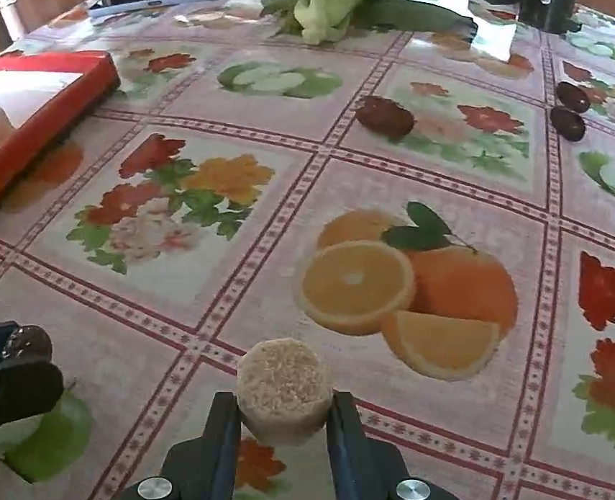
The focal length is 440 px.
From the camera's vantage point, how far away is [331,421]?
0.335ft

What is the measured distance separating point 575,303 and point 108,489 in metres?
0.194

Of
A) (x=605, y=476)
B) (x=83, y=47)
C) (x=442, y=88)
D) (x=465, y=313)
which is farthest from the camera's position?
(x=83, y=47)

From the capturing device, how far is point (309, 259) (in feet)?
0.598

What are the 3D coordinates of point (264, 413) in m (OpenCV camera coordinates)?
(-0.010, 0.039, 0.101)

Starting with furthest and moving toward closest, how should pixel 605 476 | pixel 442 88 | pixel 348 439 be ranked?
pixel 442 88 → pixel 605 476 → pixel 348 439

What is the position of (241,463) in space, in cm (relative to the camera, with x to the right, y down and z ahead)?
(-2.1, 6.8, 12.8)

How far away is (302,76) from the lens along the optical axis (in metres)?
0.281

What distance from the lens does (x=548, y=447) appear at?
0.126m

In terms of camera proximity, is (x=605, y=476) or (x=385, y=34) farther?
(x=385, y=34)

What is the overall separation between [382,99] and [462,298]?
0.143 meters

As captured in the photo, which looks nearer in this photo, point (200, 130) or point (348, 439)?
point (348, 439)

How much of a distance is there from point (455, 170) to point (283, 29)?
213mm

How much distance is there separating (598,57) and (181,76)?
0.380 metres

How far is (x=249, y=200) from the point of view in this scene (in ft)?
0.677

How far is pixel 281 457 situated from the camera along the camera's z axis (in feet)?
0.426

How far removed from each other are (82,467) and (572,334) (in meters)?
0.192

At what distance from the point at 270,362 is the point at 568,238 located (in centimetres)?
15.9

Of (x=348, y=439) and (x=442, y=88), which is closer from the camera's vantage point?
(x=348, y=439)

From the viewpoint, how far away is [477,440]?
0.428 feet

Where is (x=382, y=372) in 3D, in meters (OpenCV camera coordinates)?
(0.026, 0.042, 0.149)

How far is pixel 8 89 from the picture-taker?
1.060 feet

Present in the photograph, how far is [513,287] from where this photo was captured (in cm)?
17.0
